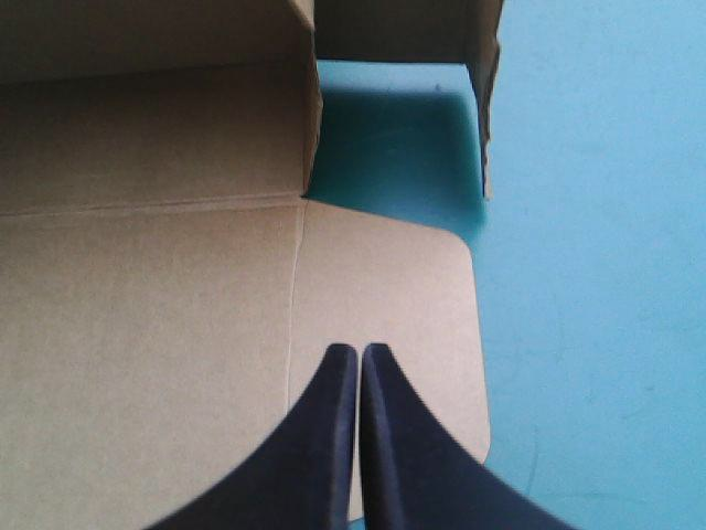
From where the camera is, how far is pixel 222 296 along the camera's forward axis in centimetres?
30.2

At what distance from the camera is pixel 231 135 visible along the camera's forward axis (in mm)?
353

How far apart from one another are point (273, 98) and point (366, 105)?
6.3 centimetres

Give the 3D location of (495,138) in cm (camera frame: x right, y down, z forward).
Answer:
(8.7, -6.1, 33.0)

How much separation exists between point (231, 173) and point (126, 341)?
4.54 inches

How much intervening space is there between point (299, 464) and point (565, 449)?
215mm

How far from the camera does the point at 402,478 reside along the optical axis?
0.232 ft

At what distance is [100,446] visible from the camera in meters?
0.273

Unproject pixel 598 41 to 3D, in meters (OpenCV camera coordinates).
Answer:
(0.159, -0.127, 0.354)

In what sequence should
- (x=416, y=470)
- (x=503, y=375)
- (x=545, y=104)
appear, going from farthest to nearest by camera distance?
1. (x=545, y=104)
2. (x=503, y=375)
3. (x=416, y=470)

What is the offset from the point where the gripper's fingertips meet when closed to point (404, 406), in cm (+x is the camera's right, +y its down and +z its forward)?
(0.7, -0.4, -3.2)

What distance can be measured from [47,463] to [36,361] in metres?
0.055

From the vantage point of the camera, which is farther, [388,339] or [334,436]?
[388,339]

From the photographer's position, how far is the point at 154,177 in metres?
0.345

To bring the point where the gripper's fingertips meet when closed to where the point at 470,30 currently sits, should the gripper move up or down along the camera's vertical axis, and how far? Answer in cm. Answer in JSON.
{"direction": "up", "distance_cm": 14.1}

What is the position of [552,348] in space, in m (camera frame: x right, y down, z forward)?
(0.099, 0.054, 0.271)

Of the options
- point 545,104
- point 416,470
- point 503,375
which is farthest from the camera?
point 545,104

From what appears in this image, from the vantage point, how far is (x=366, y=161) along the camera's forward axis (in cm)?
33.3

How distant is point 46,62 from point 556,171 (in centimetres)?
33.2

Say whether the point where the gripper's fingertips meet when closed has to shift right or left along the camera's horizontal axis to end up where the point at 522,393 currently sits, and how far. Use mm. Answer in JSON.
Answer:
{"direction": "right", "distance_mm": 81}

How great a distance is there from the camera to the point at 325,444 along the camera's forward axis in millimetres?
79

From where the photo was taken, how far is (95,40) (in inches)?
13.38

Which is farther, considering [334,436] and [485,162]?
[485,162]

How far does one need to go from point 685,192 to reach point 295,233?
0.217 m

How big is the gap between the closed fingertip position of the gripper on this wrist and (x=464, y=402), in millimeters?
158

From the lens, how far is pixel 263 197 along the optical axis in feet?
1.080
